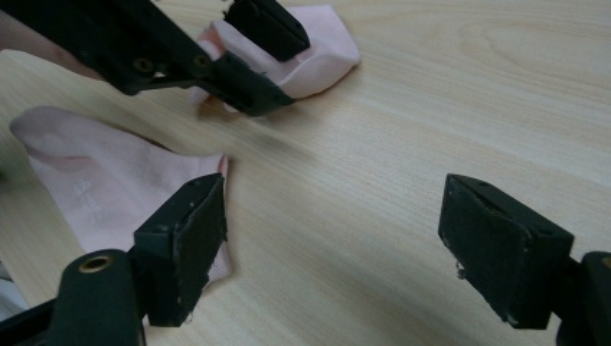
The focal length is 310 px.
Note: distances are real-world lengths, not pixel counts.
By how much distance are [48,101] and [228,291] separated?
25.2 cm

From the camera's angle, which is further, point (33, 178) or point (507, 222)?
point (33, 178)

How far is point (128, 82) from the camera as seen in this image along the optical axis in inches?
4.82

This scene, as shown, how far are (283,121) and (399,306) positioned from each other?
0.370 feet

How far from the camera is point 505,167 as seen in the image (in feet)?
0.443

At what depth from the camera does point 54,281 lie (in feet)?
0.576

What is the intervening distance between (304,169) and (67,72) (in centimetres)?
26.1

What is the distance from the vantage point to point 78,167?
0.665ft

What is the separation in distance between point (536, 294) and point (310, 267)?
3.49 inches

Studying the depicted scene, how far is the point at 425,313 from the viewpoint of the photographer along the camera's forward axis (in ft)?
0.388

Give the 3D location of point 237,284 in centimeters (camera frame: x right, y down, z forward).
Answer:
(-3.1, 5.2, 14.4)

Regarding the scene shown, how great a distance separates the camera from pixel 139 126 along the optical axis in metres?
0.217

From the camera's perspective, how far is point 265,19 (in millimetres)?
153

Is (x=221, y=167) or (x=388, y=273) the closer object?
(x=388, y=273)

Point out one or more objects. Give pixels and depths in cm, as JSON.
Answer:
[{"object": "flat pink sock", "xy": [108, 188], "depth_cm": 18.9}]

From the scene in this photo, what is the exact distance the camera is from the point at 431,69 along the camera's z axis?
170 millimetres

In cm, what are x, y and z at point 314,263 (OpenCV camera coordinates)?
(0.4, 4.0, 13.9)
